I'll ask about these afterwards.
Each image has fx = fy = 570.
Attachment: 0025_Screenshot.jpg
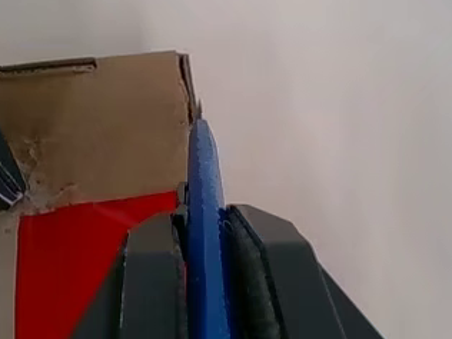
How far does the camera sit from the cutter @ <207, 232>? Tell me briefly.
Depth: 8.1 centimeters.
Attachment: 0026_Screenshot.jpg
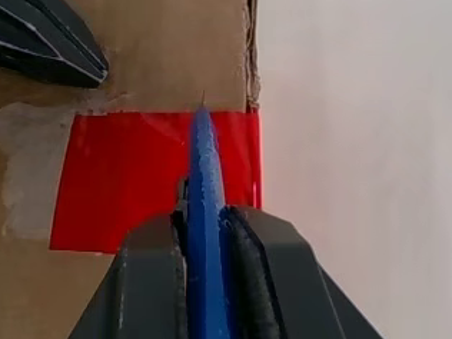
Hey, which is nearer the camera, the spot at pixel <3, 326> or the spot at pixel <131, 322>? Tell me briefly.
The spot at pixel <131, 322>, by the look of it.
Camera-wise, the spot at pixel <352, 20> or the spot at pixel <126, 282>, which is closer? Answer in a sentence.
The spot at pixel <126, 282> is nearer.
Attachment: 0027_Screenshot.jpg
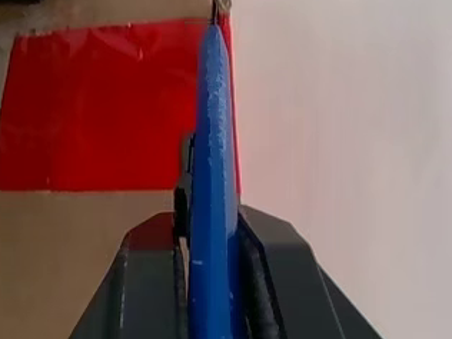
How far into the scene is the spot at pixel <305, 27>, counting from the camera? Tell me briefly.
21.9 centimeters, roughly.
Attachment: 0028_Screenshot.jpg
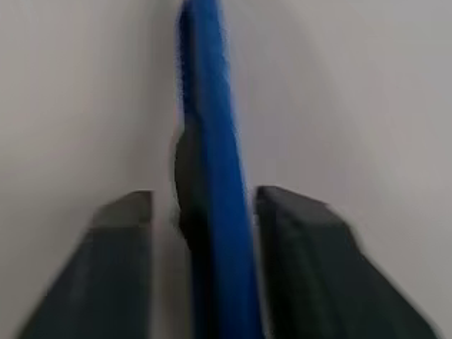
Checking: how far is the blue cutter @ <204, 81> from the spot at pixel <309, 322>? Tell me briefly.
About 4.7 centimeters, straight-line.
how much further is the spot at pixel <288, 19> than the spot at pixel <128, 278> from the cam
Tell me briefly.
7.4 centimeters, approximately.
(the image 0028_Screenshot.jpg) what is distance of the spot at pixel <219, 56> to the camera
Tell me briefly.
About 10.2 centimeters.
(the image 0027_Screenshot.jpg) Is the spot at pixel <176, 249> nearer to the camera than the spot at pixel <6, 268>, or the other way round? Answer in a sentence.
I'd say the spot at pixel <176, 249>.
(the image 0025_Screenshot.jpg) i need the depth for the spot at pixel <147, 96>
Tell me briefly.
Looks like 18.8 centimeters.
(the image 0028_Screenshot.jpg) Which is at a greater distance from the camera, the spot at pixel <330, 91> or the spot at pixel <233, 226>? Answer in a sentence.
That's the spot at pixel <330, 91>.
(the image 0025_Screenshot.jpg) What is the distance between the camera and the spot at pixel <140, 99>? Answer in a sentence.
That's 18.7 centimeters.
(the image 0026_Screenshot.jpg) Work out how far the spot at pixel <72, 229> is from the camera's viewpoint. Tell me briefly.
16.1 centimeters.
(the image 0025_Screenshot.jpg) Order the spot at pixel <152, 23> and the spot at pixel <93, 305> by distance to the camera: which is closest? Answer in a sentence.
The spot at pixel <93, 305> is closer to the camera.
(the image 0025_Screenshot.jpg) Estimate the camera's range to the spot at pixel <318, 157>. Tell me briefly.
25.0 centimeters or so.
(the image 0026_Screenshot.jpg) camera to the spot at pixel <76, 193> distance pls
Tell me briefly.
Around 16.5 centimeters.
